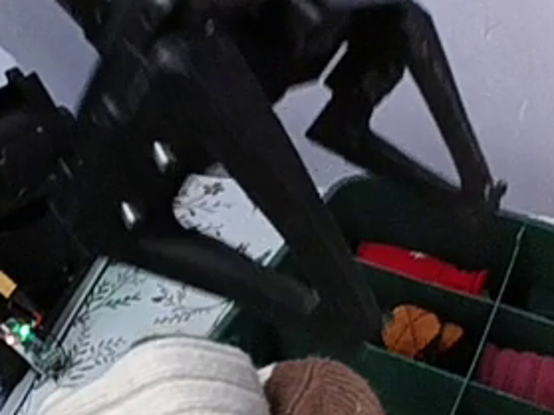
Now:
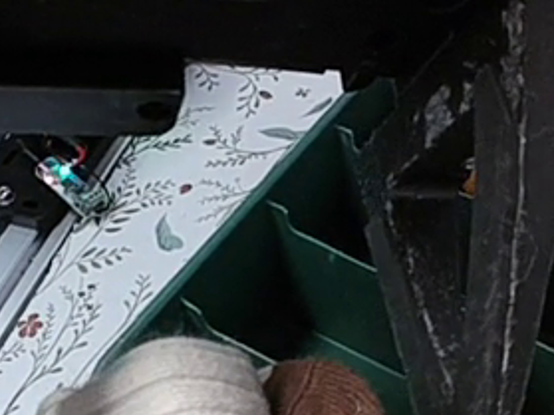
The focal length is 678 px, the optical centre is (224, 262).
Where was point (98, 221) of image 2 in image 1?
[56, 378]
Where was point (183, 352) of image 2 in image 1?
moved
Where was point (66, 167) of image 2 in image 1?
[26, 328]
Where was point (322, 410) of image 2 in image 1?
on the gripper
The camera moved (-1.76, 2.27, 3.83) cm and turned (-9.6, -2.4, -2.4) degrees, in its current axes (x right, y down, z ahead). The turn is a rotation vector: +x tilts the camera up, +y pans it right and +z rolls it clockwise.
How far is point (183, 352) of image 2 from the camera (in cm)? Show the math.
Same point in image 1: it moved, so can't triangulate
Depth by eye ≈ 10.3 cm
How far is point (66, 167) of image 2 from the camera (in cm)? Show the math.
Same point in image 1: (26, 328)
Lens distortion: too large to triangulate
Depth by eye ≈ 39.9 cm
